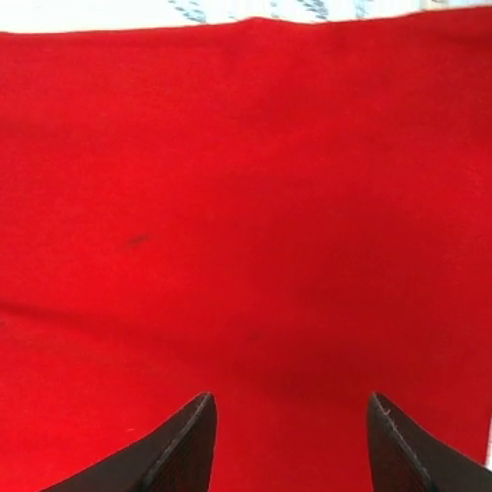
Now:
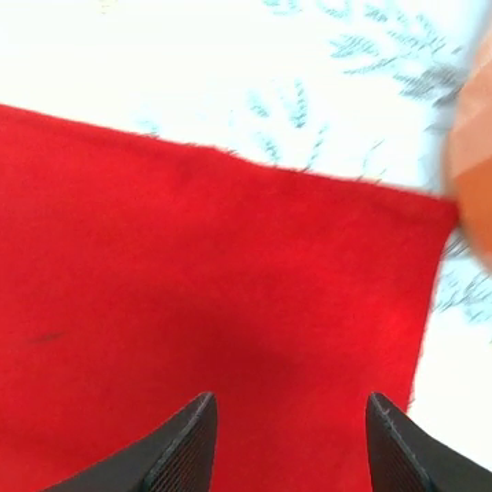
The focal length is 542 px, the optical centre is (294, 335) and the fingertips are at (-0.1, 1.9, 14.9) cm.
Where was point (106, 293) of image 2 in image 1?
[180, 190]
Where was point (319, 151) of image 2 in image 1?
out of view
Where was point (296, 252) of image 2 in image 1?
[356, 111]
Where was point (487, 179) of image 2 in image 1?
out of view
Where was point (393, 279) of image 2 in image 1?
[471, 119]
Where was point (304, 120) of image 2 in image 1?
out of view
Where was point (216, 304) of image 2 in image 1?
[282, 183]
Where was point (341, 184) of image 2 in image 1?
[396, 23]
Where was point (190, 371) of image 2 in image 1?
[268, 257]
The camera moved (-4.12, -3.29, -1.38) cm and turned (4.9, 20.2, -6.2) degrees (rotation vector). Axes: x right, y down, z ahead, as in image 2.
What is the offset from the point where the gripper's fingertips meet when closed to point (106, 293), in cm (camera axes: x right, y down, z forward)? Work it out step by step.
Same point in image 1: (180, 190)
Lens distortion: small
Without the rotation = (180, 190) rotated by (-4.9, -20.2, 6.2) degrees = (-23, 198)
Shift in x = -23 - 106 = -129 px
Pixels from centre = -23 - 294 = -317 px
Depth = (focal length * move right - pixels from centre * move ahead) / shift = (542 * (-4.12) - (-317) * (-1.38)) / (-129) = (-2233.04 - 437.46) / (-129) = -2670.5 / (-129) = 20.7 cm
Right of the camera = (x - centre x) * depth / focal length = (106 - 294) * 20.7 / 542 = -7.2 cm
Down from the camera = (y - centre y) * depth / focal length = (293 - 335) * 20.7 / 542 = -1.6 cm
Offset = (right, down, depth) - fingertips = (-7.2, -1.6, 20.7) - (-0.1, 1.9, 14.9) = (-7.1, -3.5, 5.8) cm
Between the fingers? no
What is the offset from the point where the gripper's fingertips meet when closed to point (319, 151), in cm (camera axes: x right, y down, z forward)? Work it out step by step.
Same point in image 1: out of view, so can't triangulate
Estimated depth: about 21.5 cm
Right of the camera = (x - centre x) * depth / focal length = (319 - 294) * 21.5 / 542 = 1.0 cm
Down from the camera = (y - centre y) * depth / focal length = (151 - 335) * 21.5 / 542 = -7.3 cm
Offset = (right, down, depth) - fingertips = (1.0, -7.3, 21.5) - (-0.1, 1.9, 14.9) = (1.1, -9.2, 6.6) cm
Between the fingers? no
